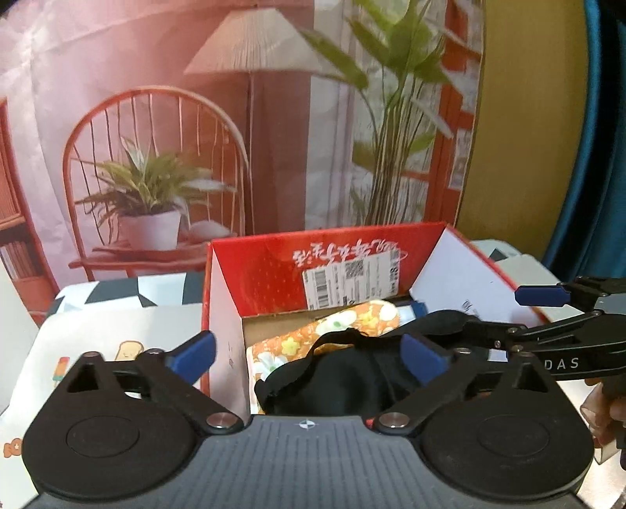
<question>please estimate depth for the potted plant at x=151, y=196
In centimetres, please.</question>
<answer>roughly 52.0 cm</answer>
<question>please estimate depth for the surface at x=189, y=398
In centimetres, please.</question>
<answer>roughly 6.5 cm</answer>
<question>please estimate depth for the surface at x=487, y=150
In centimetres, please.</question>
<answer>roughly 56.6 cm</answer>
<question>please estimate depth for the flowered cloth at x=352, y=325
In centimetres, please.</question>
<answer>roughly 28.5 cm</answer>
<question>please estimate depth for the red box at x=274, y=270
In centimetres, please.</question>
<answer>roughly 34.1 cm</answer>
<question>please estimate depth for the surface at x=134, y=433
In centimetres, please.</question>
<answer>roughly 4.6 cm</answer>
